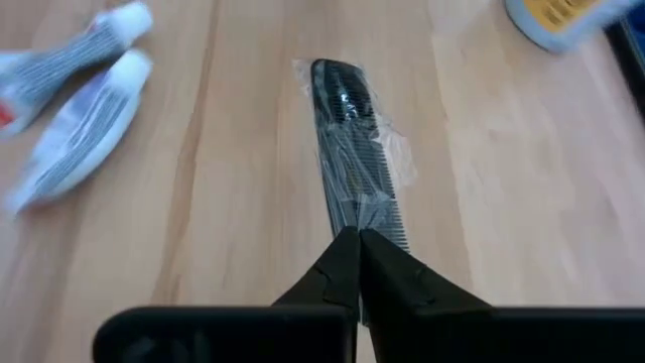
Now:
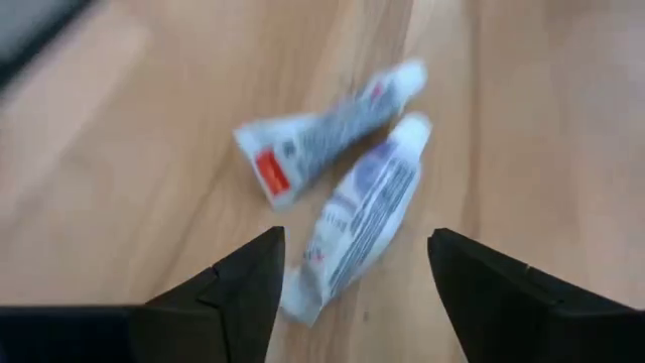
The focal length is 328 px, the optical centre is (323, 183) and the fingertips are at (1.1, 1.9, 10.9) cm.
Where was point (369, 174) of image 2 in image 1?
[86, 100]
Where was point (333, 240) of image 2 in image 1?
[45, 155]
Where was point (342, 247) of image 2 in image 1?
[54, 160]
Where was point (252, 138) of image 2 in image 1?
out of view
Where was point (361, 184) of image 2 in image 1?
[75, 108]
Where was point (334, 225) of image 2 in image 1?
[48, 143]
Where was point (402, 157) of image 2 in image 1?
[115, 87]
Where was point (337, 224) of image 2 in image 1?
[51, 142]
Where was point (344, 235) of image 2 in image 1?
[59, 150]
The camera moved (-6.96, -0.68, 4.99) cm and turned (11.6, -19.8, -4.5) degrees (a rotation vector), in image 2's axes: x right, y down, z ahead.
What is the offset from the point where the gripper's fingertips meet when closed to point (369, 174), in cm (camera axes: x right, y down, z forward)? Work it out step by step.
Match in image 1: (86, 100)
Lens distortion: small
With the camera's turn undone = (86, 100) rotated by (-11.6, 19.8, 4.5) degrees = (236, 165)
Parallax in x = 236 - 369 = -133 px
Pixels from centre = 236 - 323 = -87 px
Depth = (focal length * move right - pixels from centre * move ahead) / parallax = (328 * (-6.96) - (-87) * 4.99) / (-133) = (-2282.88 - (-434.13)) / (-133) = -1848.75 / (-133) = 13.9 cm
Right of the camera = (x - centre x) * depth / focal length = (369 - 323) * 13.9 / 328 = 1.9 cm
Down from the camera = (y - centre y) * depth / focal length = (174 - 183) * 13.9 / 328 = -0.4 cm
Offset = (right, down, depth) - fingertips = (1.9, -0.4, 13.9) - (1.1, 1.9, 10.9) = (0.8, -2.3, 3.0) cm
Between the fingers? no
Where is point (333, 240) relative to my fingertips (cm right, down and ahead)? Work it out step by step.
Match in image 1: (45, 155)
Lens distortion: small
With the camera's turn undone = (45, 155) rotated by (-11.6, 19.8, 4.5) degrees = (201, 207)
Parallax in x = 201 - 333 = -132 px
Pixels from centre = 201 - 323 = -122 px
Depth = (focal length * move right - pixels from centre * move ahead) / parallax = (328 * (-6.96) - (-122) * 4.99) / (-132) = (-2282.88 - (-608.78)) / (-132) = -1674.1 / (-132) = 12.7 cm
Right of the camera = (x - centre x) * depth / focal length = (333 - 323) * 12.7 / 328 = 0.4 cm
Down from the camera = (y - centre y) * depth / focal length = (240 - 183) * 12.7 / 328 = 2.2 cm
Offset = (right, down, depth) - fingertips = (0.4, 2.2, 12.7) - (1.1, 1.9, 10.9) = (-0.7, 0.3, 1.8) cm
Between the fingers? no
